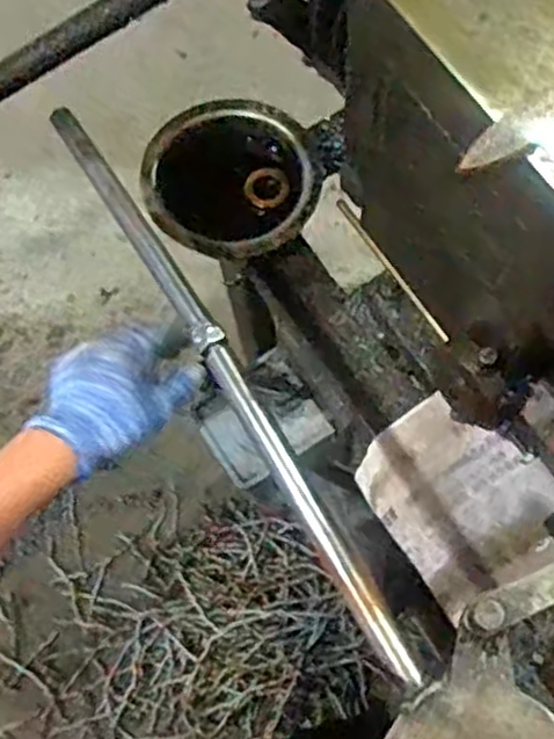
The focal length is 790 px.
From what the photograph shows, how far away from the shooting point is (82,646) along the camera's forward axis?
1227mm

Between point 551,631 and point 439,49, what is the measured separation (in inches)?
11.29

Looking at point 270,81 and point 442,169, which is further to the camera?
point 270,81

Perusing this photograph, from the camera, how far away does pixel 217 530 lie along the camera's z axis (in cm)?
129.4

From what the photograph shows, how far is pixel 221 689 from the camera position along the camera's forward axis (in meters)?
1.165

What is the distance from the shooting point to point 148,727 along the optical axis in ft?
3.888

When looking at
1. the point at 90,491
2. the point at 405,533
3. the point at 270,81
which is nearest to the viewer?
the point at 405,533

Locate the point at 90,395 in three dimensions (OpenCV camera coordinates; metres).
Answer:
(-0.122, 0.017, 0.525)

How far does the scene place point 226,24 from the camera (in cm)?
169.5

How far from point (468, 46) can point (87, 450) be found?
0.322m

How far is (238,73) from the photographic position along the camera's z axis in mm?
1791

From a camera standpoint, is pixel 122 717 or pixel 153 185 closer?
pixel 153 185

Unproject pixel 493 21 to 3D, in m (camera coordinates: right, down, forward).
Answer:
(0.095, -0.152, 0.344)

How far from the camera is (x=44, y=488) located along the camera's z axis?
476 millimetres

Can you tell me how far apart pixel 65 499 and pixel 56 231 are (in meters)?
0.497

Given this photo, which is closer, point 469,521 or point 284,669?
point 469,521

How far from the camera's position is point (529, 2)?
1.136 feet

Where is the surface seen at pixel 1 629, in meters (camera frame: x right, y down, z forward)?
(-0.430, 0.407, 1.250)

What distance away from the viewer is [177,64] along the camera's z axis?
5.514 feet

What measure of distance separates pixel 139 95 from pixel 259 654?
1136 mm

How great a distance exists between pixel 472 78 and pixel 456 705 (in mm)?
286

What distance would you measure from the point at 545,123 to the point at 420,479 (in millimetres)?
310

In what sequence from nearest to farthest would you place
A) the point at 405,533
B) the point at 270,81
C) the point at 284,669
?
the point at 405,533
the point at 284,669
the point at 270,81
